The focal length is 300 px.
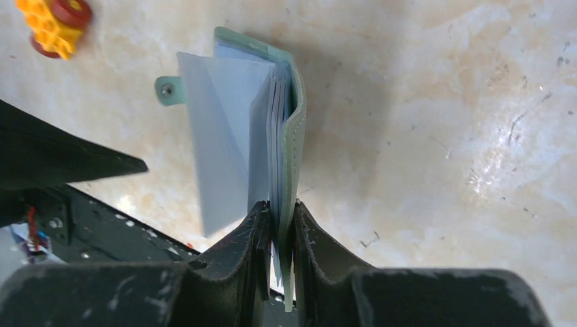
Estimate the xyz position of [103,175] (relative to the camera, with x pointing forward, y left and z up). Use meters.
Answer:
(0.175, 0.111, -0.006)

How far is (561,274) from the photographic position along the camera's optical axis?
170 mm

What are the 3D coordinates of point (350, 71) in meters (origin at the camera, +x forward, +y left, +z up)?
(0.188, -0.039, 0.060)

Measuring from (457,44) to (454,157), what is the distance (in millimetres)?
64

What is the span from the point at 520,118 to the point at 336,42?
0.113 metres

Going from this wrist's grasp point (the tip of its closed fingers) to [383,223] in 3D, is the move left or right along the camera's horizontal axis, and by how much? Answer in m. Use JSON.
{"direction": "right", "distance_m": 0.070}

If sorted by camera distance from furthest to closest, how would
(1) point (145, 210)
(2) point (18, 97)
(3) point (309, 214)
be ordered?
(2) point (18, 97) → (1) point (145, 210) → (3) point (309, 214)

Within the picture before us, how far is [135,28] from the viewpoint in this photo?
0.249m

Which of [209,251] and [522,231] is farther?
[522,231]

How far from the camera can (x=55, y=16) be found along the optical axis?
0.246 meters

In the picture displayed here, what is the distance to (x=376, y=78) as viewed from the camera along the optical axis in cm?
18.3

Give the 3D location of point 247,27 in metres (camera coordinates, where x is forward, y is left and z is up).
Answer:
(0.208, 0.029, 0.098)

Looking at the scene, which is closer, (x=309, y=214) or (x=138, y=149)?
(x=309, y=214)

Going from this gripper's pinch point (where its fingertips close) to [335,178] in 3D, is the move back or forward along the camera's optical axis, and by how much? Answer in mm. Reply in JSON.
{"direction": "forward", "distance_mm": 62}

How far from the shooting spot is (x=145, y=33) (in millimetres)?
246

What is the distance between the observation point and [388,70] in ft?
0.586

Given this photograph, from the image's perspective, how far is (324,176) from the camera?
0.704ft

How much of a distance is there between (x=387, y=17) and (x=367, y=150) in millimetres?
81

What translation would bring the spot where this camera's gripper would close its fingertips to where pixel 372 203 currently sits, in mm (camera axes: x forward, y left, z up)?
(56, -63, -6)

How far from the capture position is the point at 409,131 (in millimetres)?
183

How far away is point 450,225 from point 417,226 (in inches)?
0.77

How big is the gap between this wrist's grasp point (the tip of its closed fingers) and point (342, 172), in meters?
0.074

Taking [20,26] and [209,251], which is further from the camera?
[20,26]

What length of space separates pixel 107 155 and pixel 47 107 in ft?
0.812

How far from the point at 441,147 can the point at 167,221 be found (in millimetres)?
257

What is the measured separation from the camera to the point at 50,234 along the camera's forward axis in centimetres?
38.1

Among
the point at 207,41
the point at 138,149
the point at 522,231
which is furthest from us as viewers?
the point at 138,149
